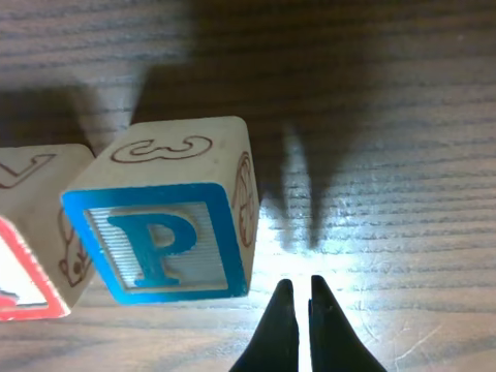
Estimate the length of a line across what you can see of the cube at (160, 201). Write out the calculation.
Physical size ≈ 4.1 cm
Edge pixels: (154, 122), (168, 301)
Apparent size = √((168 - 154)² + (301 - 122)²) = 180 px
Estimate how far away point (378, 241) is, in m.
0.103
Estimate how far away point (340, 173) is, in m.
0.090
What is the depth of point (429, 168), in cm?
8.9
